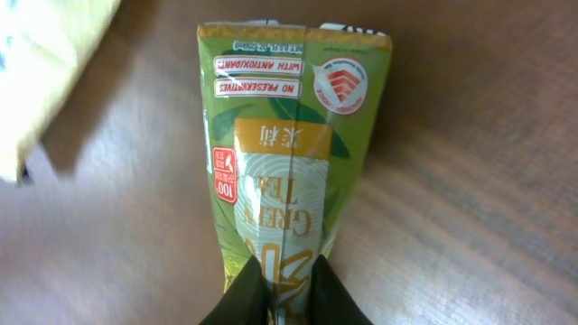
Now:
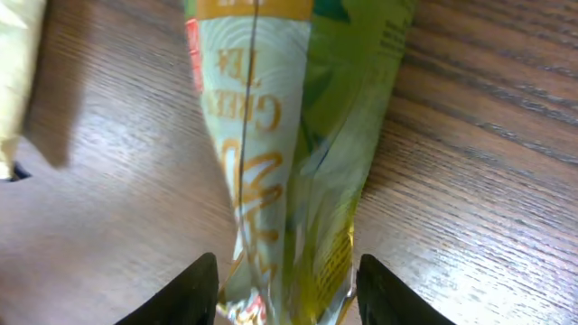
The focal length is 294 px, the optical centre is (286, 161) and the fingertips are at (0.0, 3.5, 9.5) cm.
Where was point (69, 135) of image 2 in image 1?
[79, 151]
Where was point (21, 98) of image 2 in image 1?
[50, 117]
